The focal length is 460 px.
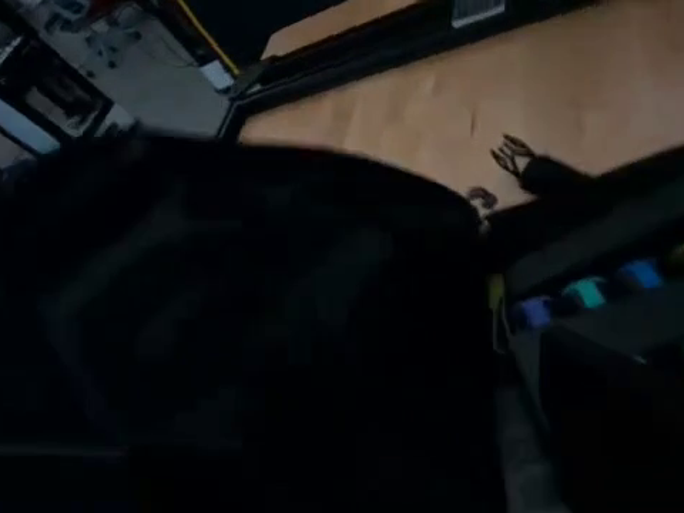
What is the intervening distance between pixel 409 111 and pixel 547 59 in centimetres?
12.9

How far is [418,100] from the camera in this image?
440 millimetres

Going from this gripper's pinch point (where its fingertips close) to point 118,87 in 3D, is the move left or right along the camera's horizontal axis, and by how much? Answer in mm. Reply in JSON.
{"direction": "left", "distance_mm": 1846}

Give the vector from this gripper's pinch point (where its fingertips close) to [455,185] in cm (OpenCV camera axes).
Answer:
(7.0, -7.6, 25.1)

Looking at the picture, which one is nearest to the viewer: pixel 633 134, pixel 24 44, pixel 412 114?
pixel 633 134

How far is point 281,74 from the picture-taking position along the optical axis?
1.912 feet

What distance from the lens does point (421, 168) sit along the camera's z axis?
38.8 cm

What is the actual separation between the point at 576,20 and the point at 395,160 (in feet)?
0.651

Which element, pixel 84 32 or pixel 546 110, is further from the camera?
pixel 84 32

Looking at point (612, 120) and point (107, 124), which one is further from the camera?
point (107, 124)

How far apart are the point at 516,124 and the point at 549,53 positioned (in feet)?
0.269

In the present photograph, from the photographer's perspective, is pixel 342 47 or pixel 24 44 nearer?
pixel 342 47

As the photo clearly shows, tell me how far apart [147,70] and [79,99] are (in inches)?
33.39

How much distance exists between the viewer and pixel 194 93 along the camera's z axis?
10.262 ft

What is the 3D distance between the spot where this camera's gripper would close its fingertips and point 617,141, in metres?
0.276

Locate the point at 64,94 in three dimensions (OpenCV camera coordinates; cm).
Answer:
(-176.7, -103.8, 311.3)

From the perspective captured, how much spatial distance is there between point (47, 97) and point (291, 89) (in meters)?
3.143

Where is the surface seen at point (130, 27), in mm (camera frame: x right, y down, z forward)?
(-1878, -2045, 4293)

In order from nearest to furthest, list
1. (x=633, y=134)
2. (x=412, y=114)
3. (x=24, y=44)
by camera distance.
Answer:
(x=633, y=134) → (x=412, y=114) → (x=24, y=44)

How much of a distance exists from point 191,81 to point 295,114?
10.067 ft

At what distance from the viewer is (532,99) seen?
1.192 feet

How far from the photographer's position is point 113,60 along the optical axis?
448.0cm

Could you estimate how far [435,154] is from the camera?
1.278ft

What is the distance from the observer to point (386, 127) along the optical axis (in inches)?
17.42

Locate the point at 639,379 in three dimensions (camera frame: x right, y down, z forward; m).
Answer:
(0.047, 0.020, 0.069)

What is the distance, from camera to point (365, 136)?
45.3 centimetres
